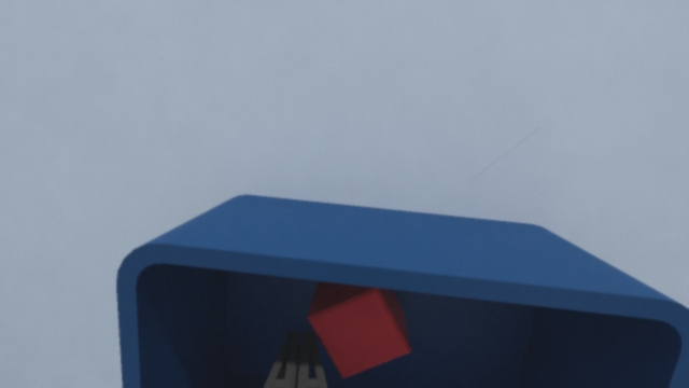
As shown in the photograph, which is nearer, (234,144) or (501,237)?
(501,237)

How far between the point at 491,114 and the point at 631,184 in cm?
6.5

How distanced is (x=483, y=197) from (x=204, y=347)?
13.1cm

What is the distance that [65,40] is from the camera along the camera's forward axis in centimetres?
13.4

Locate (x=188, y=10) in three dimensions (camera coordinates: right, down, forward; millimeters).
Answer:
(-62, -74, 128)

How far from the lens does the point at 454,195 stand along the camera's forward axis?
13.6 centimetres

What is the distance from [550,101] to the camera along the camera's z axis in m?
0.127

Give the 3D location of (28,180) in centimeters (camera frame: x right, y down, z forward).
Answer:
(-14.6, -0.6, 14.8)

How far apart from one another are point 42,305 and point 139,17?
0.148 metres

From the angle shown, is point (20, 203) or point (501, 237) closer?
point (501, 237)

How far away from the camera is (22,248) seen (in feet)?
0.508

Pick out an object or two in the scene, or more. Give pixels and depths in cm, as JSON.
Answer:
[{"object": "block", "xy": [359, 326], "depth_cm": 11.6}, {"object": "bin", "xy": [394, 251], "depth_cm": 9.1}]

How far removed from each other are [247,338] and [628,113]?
190 millimetres

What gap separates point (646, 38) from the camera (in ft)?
0.394

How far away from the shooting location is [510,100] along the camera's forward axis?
12.7 centimetres

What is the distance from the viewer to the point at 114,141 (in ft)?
0.464

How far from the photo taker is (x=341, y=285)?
0.130 meters
